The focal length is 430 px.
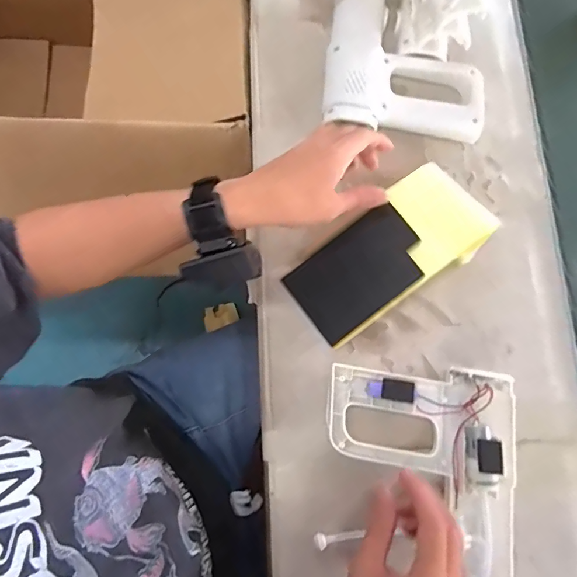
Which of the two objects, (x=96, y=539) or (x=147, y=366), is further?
(x=147, y=366)

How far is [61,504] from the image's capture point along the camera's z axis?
1.017ft

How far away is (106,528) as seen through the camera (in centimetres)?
34.0

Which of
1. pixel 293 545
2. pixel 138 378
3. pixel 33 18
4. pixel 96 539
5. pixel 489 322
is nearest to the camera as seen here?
pixel 96 539

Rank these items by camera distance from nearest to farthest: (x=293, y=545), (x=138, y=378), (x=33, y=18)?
1. (x=293, y=545)
2. (x=138, y=378)
3. (x=33, y=18)

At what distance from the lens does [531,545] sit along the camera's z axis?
0.431 meters

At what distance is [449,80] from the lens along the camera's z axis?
50.6cm

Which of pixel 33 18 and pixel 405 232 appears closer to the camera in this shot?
pixel 405 232

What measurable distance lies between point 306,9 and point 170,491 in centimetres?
57.2

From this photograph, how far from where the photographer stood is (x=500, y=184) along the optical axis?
50.0 centimetres

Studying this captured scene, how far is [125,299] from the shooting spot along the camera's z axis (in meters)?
1.155

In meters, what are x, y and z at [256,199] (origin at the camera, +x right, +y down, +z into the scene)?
(-0.028, -0.077, 0.366)

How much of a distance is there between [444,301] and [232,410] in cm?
31.9

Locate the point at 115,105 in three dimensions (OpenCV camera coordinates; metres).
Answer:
(-0.228, -0.242, 0.560)

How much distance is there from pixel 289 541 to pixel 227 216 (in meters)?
0.317

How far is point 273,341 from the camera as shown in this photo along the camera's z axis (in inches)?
18.22

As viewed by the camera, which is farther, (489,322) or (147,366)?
(147,366)

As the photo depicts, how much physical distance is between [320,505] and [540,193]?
413 millimetres

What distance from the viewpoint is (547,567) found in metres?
0.431

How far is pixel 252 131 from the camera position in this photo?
19.82 inches

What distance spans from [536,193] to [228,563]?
2.025 feet

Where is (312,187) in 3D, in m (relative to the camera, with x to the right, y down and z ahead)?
(0.020, -0.087, 0.364)

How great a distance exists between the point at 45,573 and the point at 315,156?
34.3 centimetres
